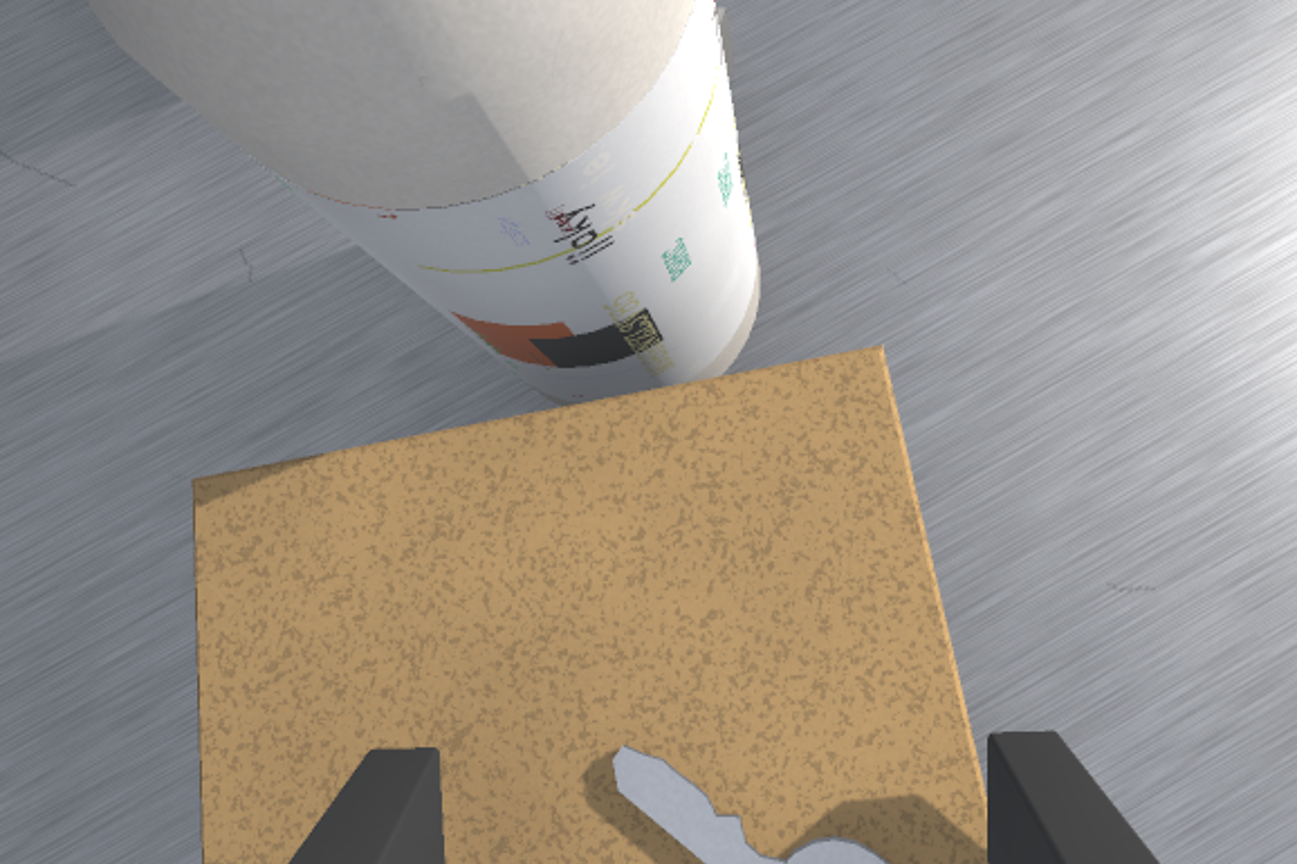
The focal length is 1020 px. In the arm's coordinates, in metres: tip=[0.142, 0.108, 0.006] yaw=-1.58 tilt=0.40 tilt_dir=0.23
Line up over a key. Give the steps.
Key: pixel (723, 831)
Going straight down, the gripper lands at: (723, 793)
Error right in the image ≈ 0.000 m
Error up in the image ≈ -0.005 m
Image right, in the arm's axes = (cos(yaw), sin(yaw)) = (cos(-1.58), sin(-1.58)) = (-0.009, -1.000)
Image up, in the arm's axes = (-sin(yaw), cos(yaw)) = (1.000, -0.009)
Move = error right · image right + error up · image up = 0.000 · (-0.009, -1.000) + (-0.005) · (1.000, -0.009) = (-0.005, 0.000) m
New position = tip + move = (0.142, 0.108) + (-0.005, 0.000) = (0.137, 0.108) m
Length of the move = √((-0.005)² + 0.000²) = 0.005 m
Lined up before the move (within 0.02 m)? 0.005 < 0.02, so yes
